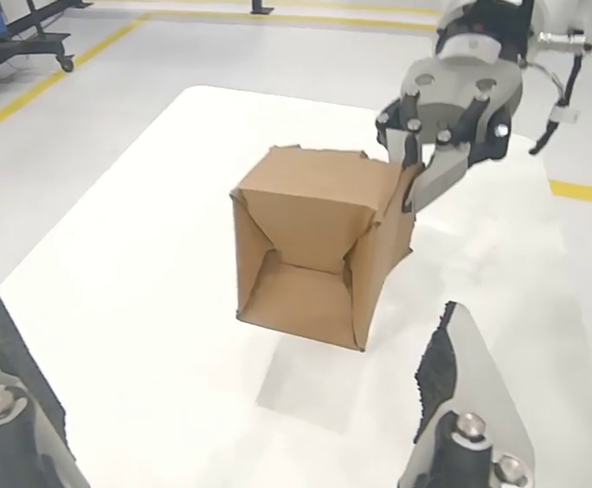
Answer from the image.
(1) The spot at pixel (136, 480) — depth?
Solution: The range from the camera to the spot at pixel (136, 480) is 28.6 cm.
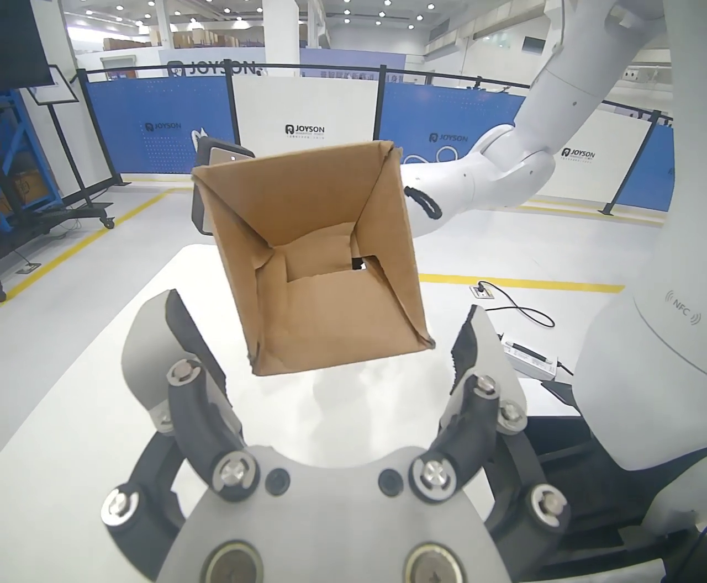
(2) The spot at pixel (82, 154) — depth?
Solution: The range from the camera to the spot at pixel (82, 154) is 248.6 cm.
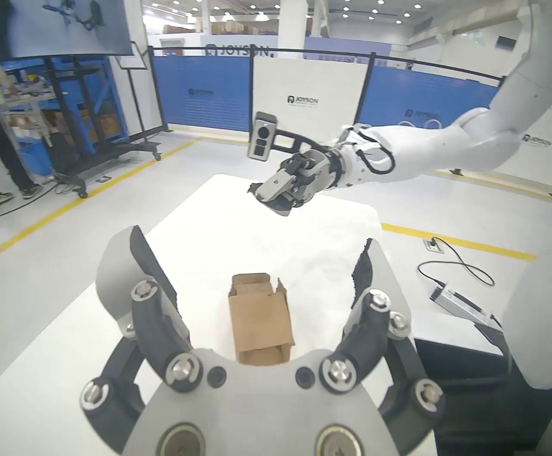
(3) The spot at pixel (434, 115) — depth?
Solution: The range from the camera to the spot at pixel (434, 115) is 234.4 cm.
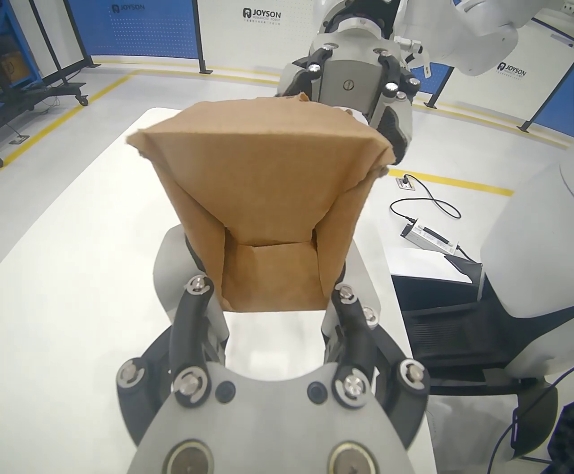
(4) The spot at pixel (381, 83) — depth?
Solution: The range from the camera to the spot at pixel (381, 83) is 15.6 cm.
